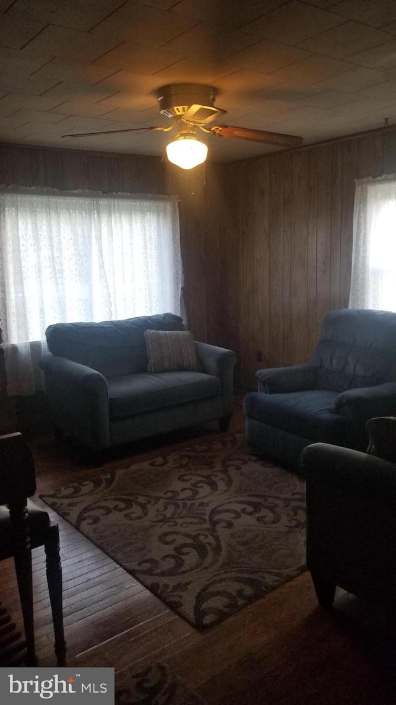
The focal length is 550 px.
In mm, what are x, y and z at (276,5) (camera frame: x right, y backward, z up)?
(290, -2021, 1286)

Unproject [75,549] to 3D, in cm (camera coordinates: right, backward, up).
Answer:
(-63, -282, -102)

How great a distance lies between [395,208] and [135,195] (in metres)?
2.27

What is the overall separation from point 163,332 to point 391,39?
2.87 meters

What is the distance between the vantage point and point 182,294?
214 inches

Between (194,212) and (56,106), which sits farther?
(194,212)

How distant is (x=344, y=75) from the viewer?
2838mm

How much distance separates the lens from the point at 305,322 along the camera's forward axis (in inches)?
195

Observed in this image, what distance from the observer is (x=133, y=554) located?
108 inches

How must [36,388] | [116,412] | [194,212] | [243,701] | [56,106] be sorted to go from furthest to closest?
[194,212], [36,388], [116,412], [56,106], [243,701]

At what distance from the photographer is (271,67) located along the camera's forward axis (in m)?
2.68

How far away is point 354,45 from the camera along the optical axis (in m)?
2.43

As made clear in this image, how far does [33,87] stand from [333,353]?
2.69m

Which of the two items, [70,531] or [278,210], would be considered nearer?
[70,531]

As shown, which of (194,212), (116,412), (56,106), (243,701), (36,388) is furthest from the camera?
(194,212)

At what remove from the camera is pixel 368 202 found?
4266mm

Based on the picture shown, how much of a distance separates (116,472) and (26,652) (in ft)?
5.76

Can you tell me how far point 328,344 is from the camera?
167 inches

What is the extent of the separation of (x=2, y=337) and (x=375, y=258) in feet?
10.0

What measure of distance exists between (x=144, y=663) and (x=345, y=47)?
2686 millimetres

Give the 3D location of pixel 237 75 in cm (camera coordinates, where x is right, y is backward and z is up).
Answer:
(20, -278, 141)

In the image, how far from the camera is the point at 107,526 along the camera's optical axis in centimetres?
302
